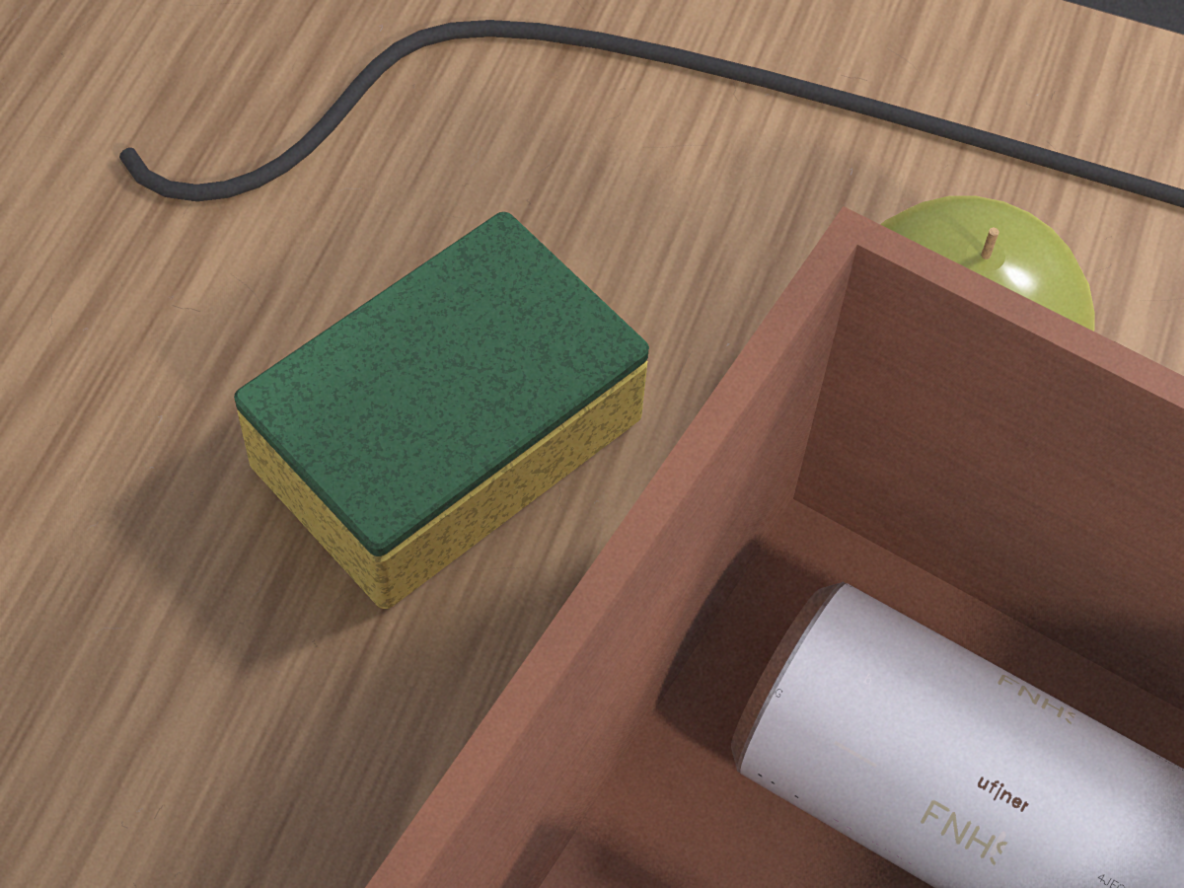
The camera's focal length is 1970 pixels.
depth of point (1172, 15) Approx. 57.7 inches
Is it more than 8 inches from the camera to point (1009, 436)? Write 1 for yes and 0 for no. 1
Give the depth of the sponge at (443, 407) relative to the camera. Approx. 20.0 inches
